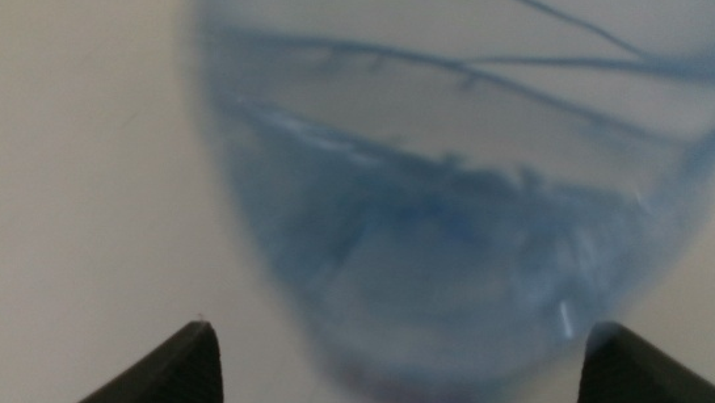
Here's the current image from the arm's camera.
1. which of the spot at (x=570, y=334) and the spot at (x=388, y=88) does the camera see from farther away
the spot at (x=388, y=88)
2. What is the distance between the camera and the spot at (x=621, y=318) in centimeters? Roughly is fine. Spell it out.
eighteen centimetres
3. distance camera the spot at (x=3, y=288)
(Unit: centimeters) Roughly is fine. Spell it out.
eighteen centimetres
